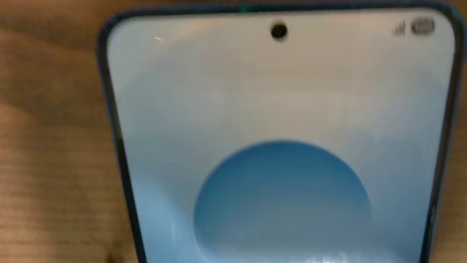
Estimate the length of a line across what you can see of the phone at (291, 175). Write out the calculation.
Real size: about 8.3 cm
Endpoints: (123, 178), (442, 174)
Size in pixels = sqrt((442 - 123)^2 + (178 - 174)^2) = 319 px
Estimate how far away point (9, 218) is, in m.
0.09
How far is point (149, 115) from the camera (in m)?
0.08
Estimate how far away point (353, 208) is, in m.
0.08
